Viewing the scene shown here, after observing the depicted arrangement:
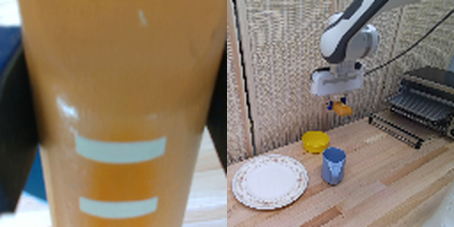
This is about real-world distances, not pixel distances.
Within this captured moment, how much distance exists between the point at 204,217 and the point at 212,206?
2.5 centimetres

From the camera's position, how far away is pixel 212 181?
384mm

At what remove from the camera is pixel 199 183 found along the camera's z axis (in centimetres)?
38.6

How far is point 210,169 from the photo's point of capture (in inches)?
14.59

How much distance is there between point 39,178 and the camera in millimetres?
261

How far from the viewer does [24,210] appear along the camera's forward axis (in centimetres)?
41.2

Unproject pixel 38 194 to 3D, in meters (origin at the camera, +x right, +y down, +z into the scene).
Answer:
(-0.086, 0.070, 0.252)

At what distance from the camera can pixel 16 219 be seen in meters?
0.422

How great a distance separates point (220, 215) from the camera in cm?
42.8

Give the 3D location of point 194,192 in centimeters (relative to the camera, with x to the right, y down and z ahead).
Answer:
(14.4, 10.7, 39.7)

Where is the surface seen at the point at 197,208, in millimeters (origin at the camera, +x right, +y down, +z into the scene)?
(158, 135, 417)

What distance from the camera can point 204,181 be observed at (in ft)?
1.262

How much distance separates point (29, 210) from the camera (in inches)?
16.21
